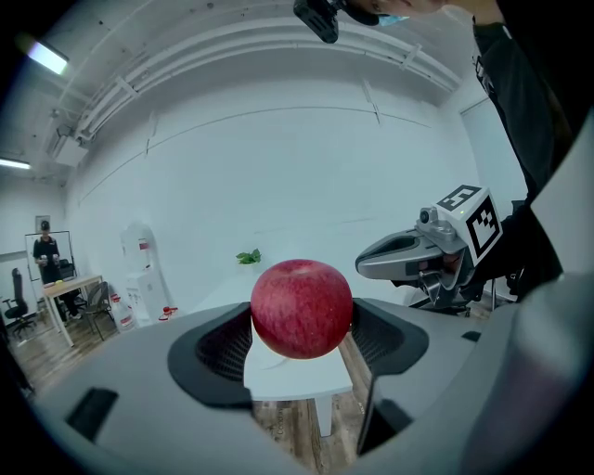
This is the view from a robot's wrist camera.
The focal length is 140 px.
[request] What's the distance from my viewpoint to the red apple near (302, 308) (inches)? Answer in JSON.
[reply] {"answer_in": 2.6}
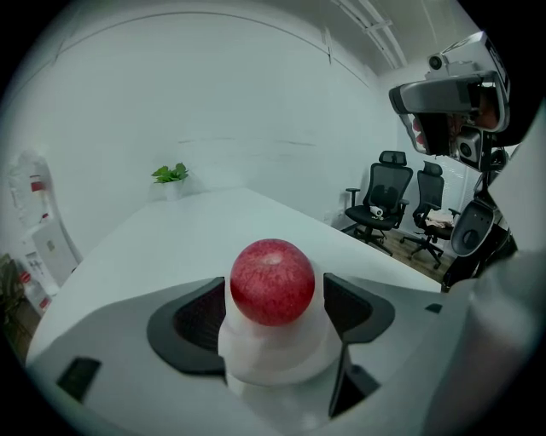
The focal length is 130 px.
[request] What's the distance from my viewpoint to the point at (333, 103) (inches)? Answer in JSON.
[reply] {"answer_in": 36.3}
